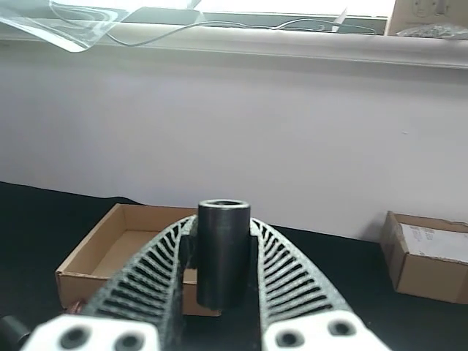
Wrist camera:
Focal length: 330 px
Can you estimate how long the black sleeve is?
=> 41 mm.
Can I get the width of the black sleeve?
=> 20 mm.
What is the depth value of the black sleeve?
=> 122 mm.
